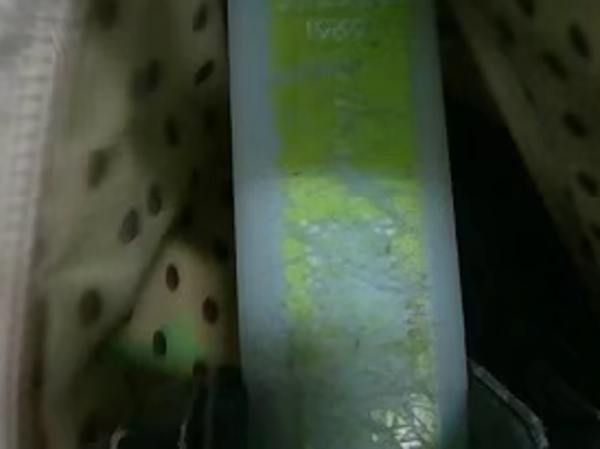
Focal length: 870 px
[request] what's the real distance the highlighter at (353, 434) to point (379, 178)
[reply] 25 mm
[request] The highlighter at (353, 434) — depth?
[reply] 84 mm
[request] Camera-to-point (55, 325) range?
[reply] 89 mm
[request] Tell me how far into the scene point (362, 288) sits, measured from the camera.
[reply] 85 mm
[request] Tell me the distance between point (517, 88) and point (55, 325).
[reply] 56 mm
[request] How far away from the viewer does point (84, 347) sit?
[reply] 91 mm
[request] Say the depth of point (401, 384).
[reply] 84 mm
